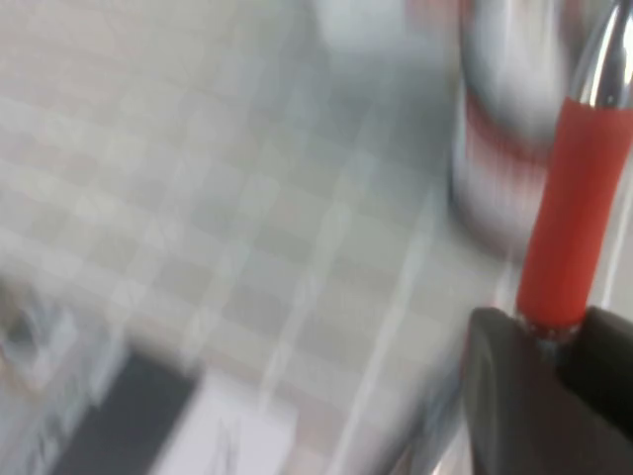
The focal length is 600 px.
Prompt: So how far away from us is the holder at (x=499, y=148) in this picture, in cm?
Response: 26.5 cm

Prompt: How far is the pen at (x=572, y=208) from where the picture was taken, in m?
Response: 0.093 m

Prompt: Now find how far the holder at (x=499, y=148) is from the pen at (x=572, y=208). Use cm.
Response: 18.2 cm

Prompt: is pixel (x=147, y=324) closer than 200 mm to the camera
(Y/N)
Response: N

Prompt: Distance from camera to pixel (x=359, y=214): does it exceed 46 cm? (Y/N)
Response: N

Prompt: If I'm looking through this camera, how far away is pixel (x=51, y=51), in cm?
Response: 45.1 cm

